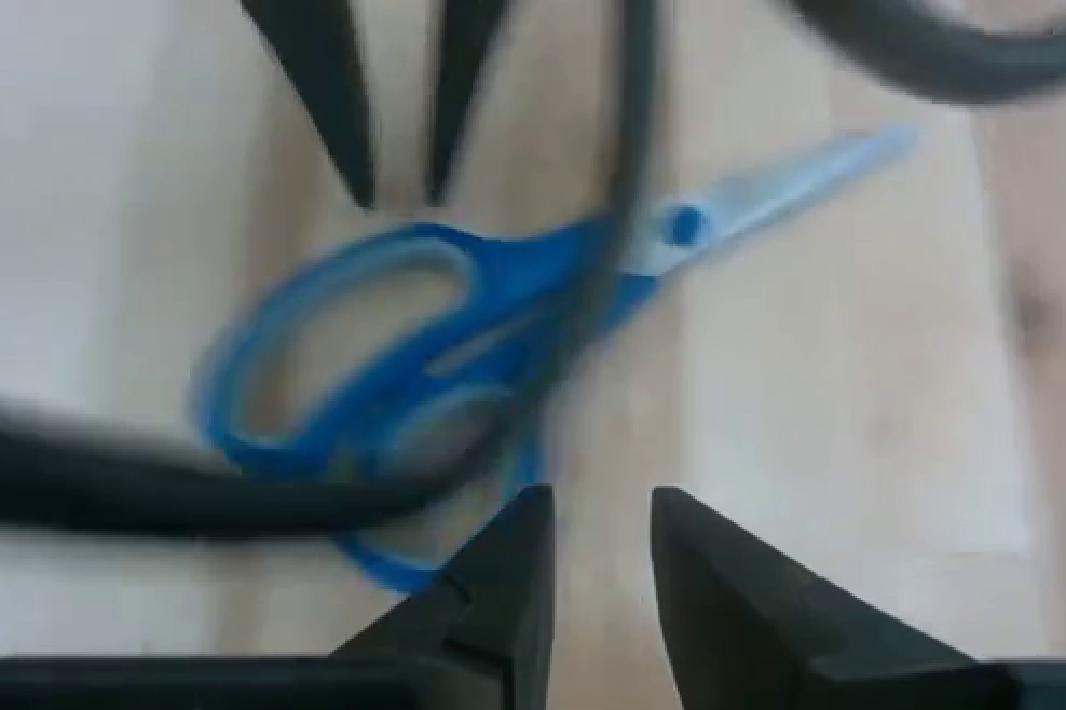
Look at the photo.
Measure longest side of the scissors near [385, 411].
9.9 centimeters
Width of the scissors near [385, 411] please.
4.7 centimeters
what is distance of the scissors near [385, 411] to the camera
15.4 centimeters
